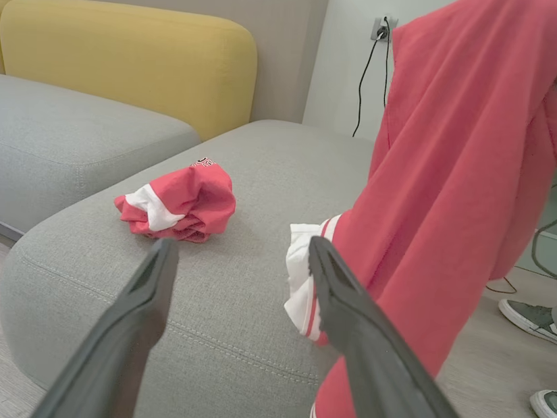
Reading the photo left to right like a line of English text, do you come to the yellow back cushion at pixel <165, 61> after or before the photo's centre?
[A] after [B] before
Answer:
[B] before
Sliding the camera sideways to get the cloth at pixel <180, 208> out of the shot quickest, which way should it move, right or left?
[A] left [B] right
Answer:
[B] right
